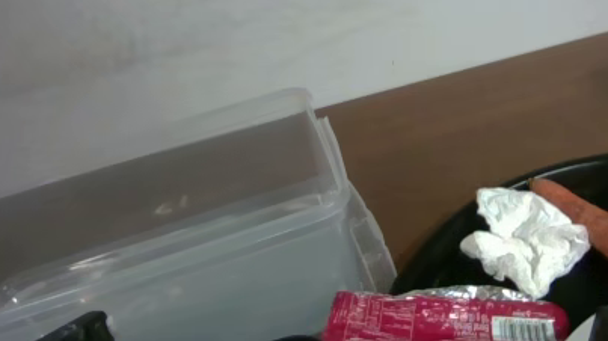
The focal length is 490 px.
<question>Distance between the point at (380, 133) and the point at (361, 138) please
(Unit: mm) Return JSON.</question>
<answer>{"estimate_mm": 22}</answer>
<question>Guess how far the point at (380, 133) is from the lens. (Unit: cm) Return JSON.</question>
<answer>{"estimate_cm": 53.3}</answer>
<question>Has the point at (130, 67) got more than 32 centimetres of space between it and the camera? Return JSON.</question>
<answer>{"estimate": true}</answer>
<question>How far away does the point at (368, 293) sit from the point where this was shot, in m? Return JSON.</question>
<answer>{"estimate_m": 0.283}</answer>
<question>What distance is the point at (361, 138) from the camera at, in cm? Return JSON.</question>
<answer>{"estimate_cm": 53.4}</answer>
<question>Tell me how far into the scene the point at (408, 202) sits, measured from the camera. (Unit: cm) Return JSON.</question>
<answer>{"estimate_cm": 41.2}</answer>
